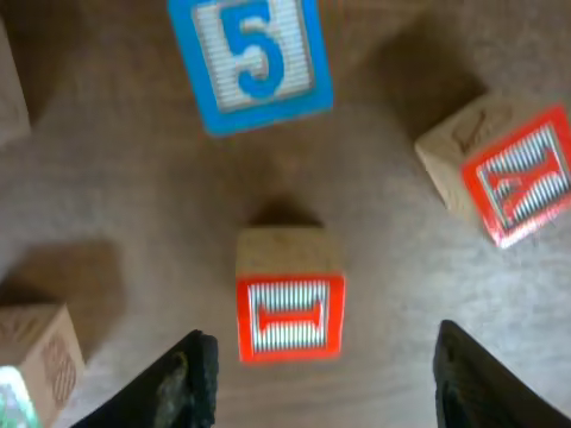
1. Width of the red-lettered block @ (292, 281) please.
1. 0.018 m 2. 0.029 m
2. 0.029 m
